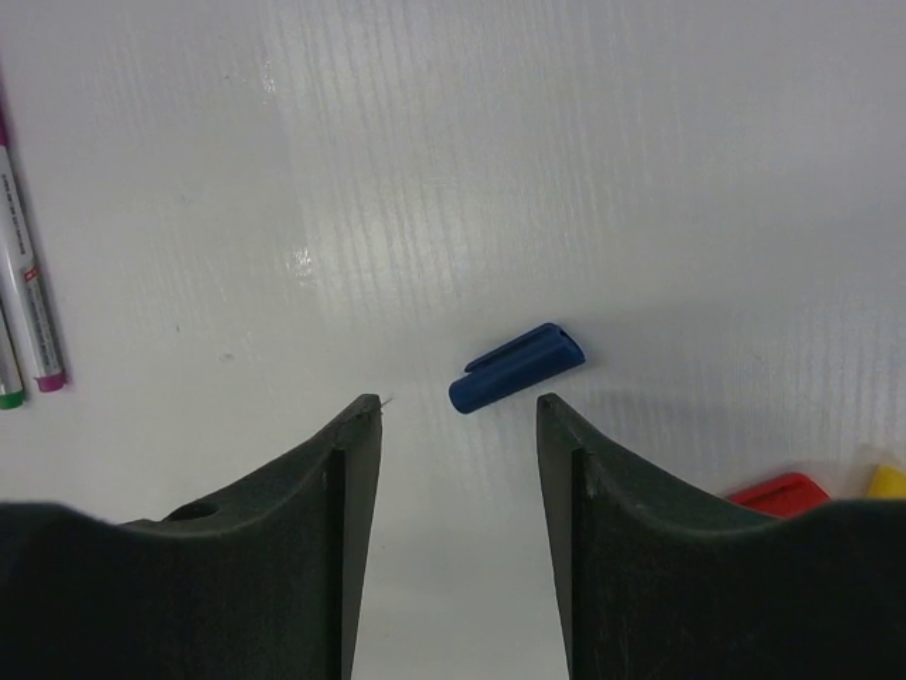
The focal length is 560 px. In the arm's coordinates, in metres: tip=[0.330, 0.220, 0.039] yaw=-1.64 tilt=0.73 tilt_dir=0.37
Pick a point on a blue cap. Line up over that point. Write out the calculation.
Blue cap: at (540, 354)
Going straight down, the gripper lands at: (480, 386)
Gap right in the picture: about 0.018 m
Gap up in the picture: about 0.011 m
Picture right, in the arm's axes = (cos(yaw), sin(yaw)) = (cos(-1.64), sin(-1.64)) = (-0.069, -0.998)
Picture up, in the arm's axes = (-sin(yaw), cos(yaw)) = (0.998, -0.069)
Move = gap right * picture right + gap up * picture up = 0.018 * (-0.069, -0.998) + 0.011 * (0.998, -0.069) = (0.010, -0.019) m
Goal = tip + move = (0.330, 0.220) + (0.010, -0.019) = (0.340, 0.201) m
Distance to move = sqrt(0.010^2 + (-0.019)^2) = 0.021 m
Already lined up (within 0.02 m)? 0.021 >= 0.02, so no
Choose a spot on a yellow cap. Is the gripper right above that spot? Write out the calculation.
Yellow cap: at (885, 489)
Going straight down, the gripper lands at: (480, 386)
Gap right in the picture: about 0.107 m
Gap up in the picture: about -0.018 m
Picture right, in the arm's axes = (cos(yaw), sin(yaw)) = (cos(-1.64), sin(-1.64)) = (-0.069, -0.998)
Picture up, in the arm's axes = (-sin(yaw), cos(yaw)) = (0.998, -0.069)
Move = gap right * picture right + gap up * picture up = 0.107 * (-0.069, -0.998) + (-0.018) * (0.998, -0.069) = (-0.025, -0.106) m
Goal = tip + move = (0.330, 0.220) + (-0.025, -0.106) = (0.305, 0.114) m
Distance to move = sqrt((-0.025)^2 + (-0.106)^2) = 0.109 m
Lined up (within 0.02 m)? 0.109 >= 0.02, so no
